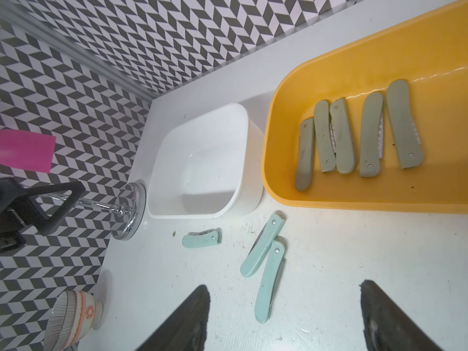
Would turning the camera right swing it toward or away from the yellow box at (464, 53)? Answer: toward
To slide the yellow box at (464, 53) away from the centre of the photo, which side of it should you push on, left or right? Answer: left
